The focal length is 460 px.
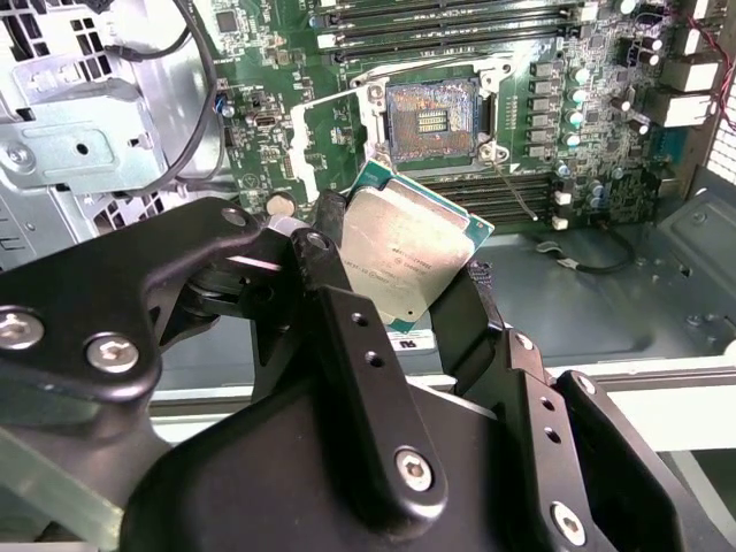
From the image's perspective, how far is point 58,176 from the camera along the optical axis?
24.3cm

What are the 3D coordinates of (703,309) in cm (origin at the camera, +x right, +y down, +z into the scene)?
(18.2, 2.0, 24.4)

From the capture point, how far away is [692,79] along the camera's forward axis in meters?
0.26

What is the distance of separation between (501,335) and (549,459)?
0.05m

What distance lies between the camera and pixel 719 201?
262 millimetres

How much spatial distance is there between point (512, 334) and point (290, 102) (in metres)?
0.24

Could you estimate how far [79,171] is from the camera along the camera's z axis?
24.1 centimetres

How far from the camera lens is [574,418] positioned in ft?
0.35

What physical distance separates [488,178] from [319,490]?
293 mm

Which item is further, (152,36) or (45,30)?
(152,36)

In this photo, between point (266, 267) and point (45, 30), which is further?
point (45, 30)

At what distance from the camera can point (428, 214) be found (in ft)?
0.45

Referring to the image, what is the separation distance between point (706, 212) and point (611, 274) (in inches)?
2.47

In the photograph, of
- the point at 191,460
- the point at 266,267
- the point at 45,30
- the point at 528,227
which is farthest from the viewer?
the point at 528,227

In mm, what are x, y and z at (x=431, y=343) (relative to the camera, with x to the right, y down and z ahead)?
(37, 40, 261)

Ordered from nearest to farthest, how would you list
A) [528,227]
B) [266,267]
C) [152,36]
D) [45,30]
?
[266,267] < [45,30] < [152,36] < [528,227]

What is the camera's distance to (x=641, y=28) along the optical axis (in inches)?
10.54

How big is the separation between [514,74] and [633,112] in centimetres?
8.5

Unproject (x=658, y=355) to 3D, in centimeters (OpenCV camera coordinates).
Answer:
(15.3, 4.3, 23.7)

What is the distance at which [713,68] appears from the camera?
25.4cm

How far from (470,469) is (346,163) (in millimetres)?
269

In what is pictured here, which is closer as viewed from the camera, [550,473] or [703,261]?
[550,473]

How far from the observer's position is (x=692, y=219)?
0.27 meters
